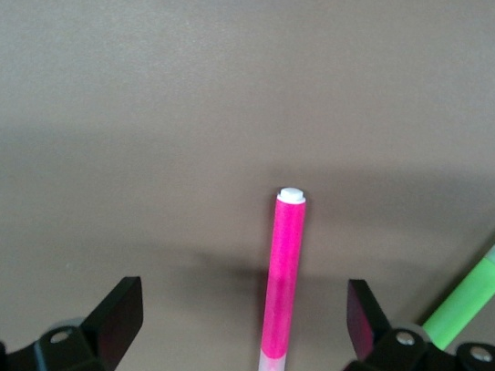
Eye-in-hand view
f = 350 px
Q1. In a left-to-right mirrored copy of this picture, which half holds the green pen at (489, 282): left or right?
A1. left

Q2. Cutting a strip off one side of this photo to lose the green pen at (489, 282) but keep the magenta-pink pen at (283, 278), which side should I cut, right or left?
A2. right

